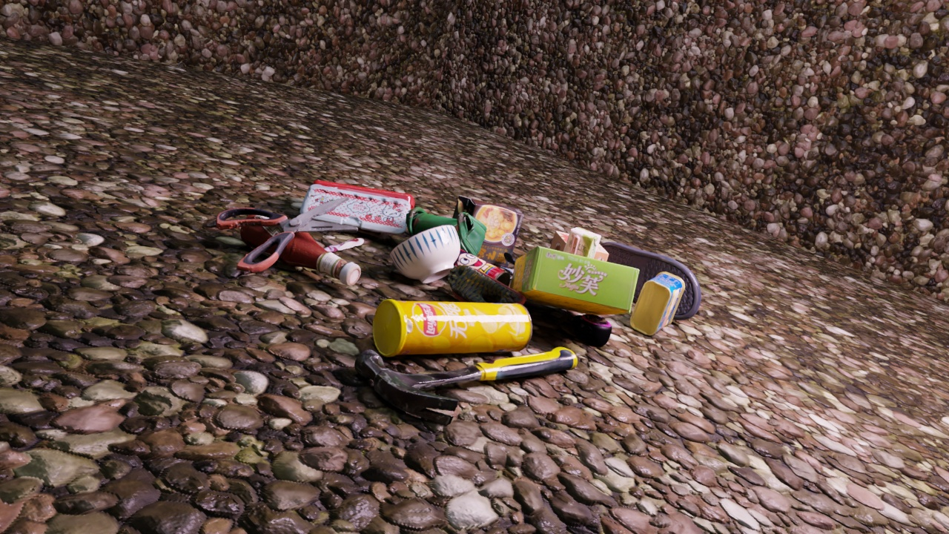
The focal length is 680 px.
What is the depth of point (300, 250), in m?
0.999
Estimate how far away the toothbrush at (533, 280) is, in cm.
126.2
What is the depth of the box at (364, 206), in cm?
130.7
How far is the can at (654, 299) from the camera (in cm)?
121.4
